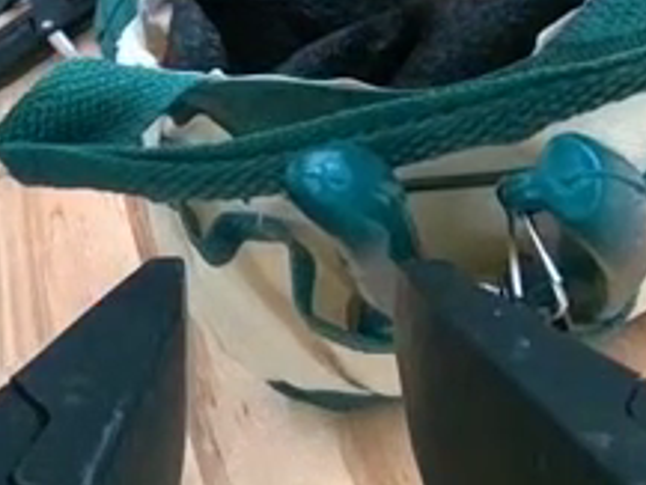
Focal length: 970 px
The range from the camera to the surface at (614, 435) is 7.0 cm.
Measured from the camera, the surface at (206, 171) is 17.0 cm away.
Comparing the surface at (37, 290) and the surface at (260, 459), the smaller distance from the camera belongs to the surface at (260, 459).
The depth of the surface at (382, 236) is 16.4 cm.
